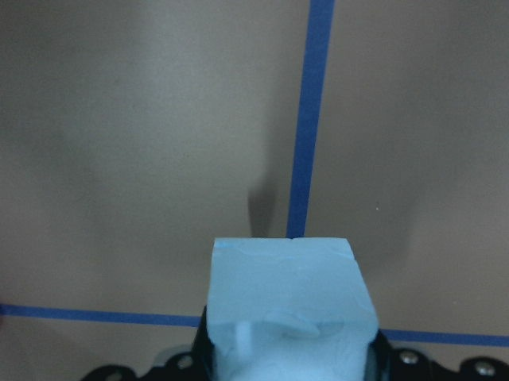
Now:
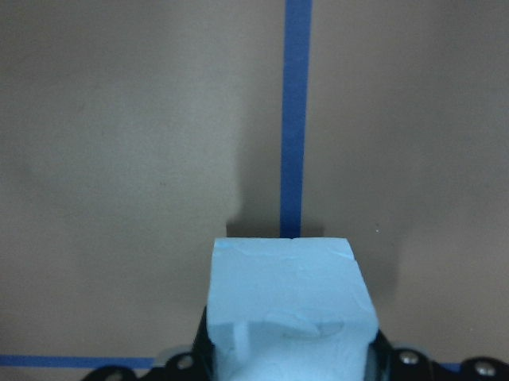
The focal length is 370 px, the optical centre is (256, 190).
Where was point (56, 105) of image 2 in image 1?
[93, 77]
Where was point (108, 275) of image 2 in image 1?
[129, 237]
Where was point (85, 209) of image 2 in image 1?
[113, 174]
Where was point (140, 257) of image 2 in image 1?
[160, 222]
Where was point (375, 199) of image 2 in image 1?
[378, 180]
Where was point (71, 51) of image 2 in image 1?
[111, 28]
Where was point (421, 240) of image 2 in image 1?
[416, 219]
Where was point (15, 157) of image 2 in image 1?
[51, 123]
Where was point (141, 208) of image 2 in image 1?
[164, 176]
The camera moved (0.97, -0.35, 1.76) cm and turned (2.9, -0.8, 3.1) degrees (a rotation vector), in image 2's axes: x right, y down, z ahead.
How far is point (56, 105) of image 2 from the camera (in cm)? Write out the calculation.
Match in image 1: (93, 77)
Lens distortion: small
Corrected for the turn = (93, 77) rotated by (-2.9, 0.8, -3.1) degrees = (96, 106)
Disparity in x = 96 - 56 = 40 px
Pixels from centre = 96 - 256 = -160 px
Depth = (focal length × move right - pixels from centre × move ahead) / disparity = (370 × 0.97 - (-160) × 1.76) / 40 = (358.9 - (-281.6)) / 40 = 640.5 / 40 = 16.0 cm
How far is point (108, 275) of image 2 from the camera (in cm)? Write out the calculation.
Match in image 1: (129, 237)
Lens distortion: small
Corrected for the turn = (129, 237) rotated by (-2.9, 0.8, -3.1) degrees = (137, 263)
Disparity in x = 137 - 108 = 29 px
Pixels from centre = 137 - 256 = -119 px
Depth = (focal length × move right - pixels from centre × move ahead) / disparity = (370 × 0.97 - (-119) × 1.76) / 29 = (358.9 - (-209.44)) / 29 = 568.34 / 29 = 19.6 cm
